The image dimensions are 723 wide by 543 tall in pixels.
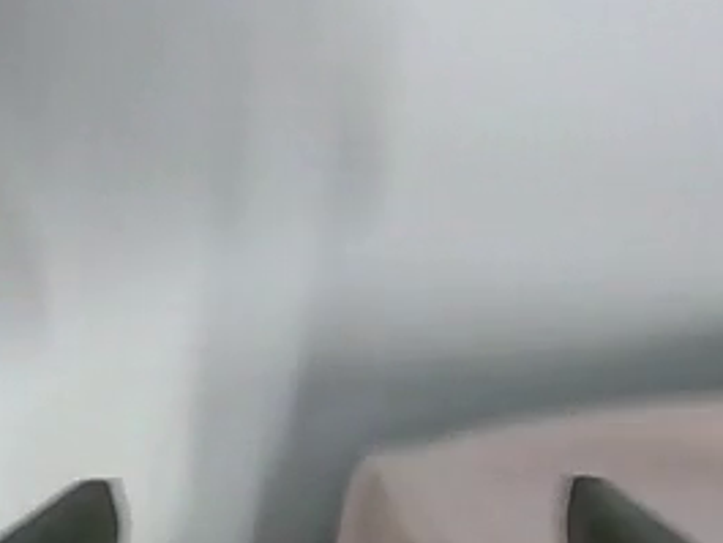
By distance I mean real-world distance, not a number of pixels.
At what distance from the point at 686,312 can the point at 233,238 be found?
0.124m

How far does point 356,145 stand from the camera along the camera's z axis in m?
0.185

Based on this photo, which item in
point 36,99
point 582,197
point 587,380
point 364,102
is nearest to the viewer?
point 36,99

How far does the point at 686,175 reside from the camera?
23.0cm

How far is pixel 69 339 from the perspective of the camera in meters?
0.174

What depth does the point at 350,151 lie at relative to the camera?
0.608ft

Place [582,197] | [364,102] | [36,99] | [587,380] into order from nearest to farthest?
[36,99] → [364,102] → [582,197] → [587,380]

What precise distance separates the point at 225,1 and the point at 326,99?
2.5 centimetres

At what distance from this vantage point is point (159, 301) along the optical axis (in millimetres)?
180

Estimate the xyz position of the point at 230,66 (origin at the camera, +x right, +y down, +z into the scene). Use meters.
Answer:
(-0.020, -0.031, 0.166)

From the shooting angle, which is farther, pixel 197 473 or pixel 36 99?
pixel 197 473

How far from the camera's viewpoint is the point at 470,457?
0.700 ft

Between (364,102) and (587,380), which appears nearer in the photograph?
(364,102)

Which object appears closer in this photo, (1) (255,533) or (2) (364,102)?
(2) (364,102)

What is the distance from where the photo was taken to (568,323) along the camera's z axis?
235 mm

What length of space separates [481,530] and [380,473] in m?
0.022

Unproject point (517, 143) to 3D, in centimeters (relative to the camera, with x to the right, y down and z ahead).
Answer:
(2.9, -2.4, 20.2)

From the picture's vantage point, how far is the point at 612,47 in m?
0.203

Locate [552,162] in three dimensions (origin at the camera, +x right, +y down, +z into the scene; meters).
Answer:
(0.037, -0.021, 0.209)

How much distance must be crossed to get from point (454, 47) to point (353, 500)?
90 mm

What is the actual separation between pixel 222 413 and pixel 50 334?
39mm

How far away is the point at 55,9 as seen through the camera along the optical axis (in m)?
0.149

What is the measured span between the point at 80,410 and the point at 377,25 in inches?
3.20
